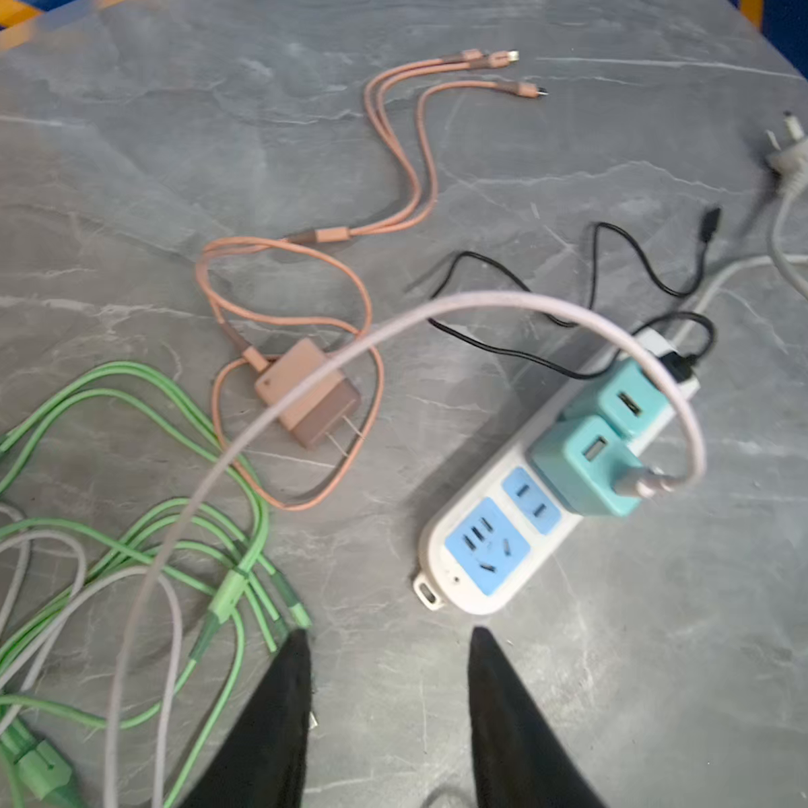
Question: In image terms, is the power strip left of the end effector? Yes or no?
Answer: No.

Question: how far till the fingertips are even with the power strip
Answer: 115 millimetres.

